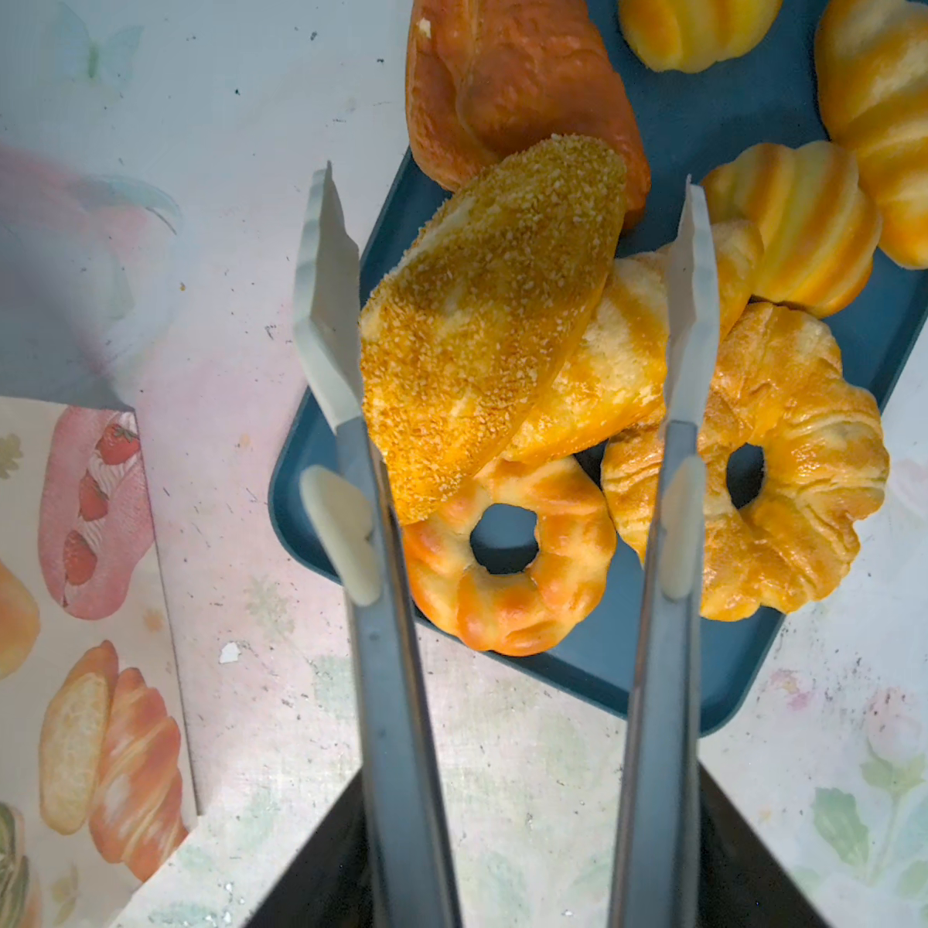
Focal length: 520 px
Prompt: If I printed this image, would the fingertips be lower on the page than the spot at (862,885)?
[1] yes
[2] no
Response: [2]

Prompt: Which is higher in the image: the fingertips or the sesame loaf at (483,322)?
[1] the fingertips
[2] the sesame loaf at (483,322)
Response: [2]

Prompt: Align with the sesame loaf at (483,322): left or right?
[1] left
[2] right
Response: [1]

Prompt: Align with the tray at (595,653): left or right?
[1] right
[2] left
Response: [1]

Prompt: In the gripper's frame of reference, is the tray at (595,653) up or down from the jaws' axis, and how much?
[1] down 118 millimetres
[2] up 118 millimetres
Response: [1]

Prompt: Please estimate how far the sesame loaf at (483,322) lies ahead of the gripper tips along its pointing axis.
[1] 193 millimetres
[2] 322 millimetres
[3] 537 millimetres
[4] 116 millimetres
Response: [4]

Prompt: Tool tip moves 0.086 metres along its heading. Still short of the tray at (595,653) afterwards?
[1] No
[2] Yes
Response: [2]

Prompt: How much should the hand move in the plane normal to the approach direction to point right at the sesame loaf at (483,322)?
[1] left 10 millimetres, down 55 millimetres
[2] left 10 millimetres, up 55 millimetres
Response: [2]

